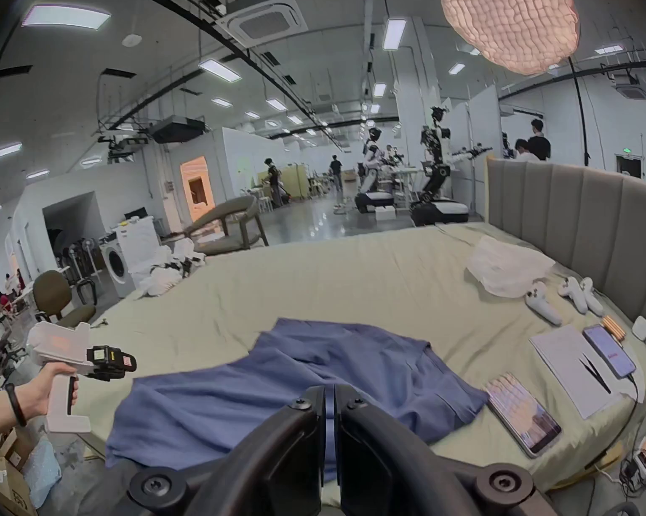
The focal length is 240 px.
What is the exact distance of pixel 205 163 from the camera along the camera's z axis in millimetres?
6818

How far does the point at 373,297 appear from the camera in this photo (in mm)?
615

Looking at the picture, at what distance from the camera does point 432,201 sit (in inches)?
104.38

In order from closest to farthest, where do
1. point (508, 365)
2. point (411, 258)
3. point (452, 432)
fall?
point (452, 432) → point (508, 365) → point (411, 258)

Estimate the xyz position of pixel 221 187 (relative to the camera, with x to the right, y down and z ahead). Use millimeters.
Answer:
(-3233, -2305, 7063)

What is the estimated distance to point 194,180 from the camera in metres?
7.018

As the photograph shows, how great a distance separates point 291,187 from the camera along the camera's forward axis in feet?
24.681

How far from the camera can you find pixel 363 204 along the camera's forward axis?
4257 mm

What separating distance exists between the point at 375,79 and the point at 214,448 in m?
8.268

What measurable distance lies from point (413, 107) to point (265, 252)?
19.822ft

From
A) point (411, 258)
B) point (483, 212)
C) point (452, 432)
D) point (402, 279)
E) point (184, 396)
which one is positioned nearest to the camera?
point (452, 432)

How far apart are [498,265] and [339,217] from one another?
393.8 cm

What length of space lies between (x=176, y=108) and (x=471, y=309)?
8.866 m

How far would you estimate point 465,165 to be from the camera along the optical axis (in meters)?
3.202

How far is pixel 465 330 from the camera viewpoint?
0.422 metres

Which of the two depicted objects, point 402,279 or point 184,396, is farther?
point 402,279

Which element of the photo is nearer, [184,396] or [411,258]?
[184,396]

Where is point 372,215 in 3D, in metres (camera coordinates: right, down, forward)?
(0.865, -0.767, 4.134)

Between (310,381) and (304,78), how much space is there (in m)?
9.181

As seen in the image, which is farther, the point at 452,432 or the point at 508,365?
the point at 508,365

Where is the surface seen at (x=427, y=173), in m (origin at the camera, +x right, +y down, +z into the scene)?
(1.244, -1.053, 2.629)

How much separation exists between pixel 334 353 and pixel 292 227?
4.052m

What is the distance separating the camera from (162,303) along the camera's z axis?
82.1 centimetres
